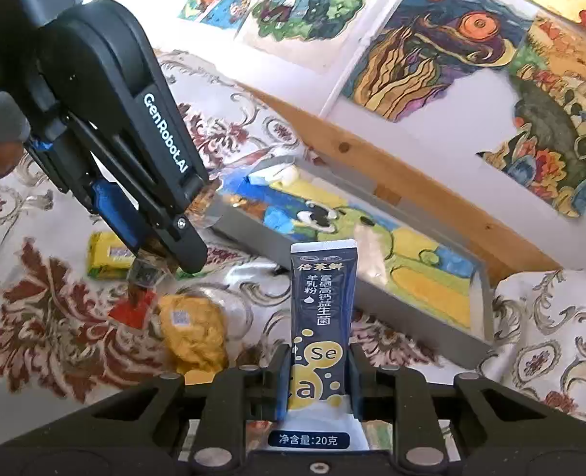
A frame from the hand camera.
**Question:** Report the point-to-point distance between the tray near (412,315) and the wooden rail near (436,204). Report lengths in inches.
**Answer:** 12.2

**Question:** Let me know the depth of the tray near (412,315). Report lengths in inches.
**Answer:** 12.2

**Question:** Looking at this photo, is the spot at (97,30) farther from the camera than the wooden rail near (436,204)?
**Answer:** no

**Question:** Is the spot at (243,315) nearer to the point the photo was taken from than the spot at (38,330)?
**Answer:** no

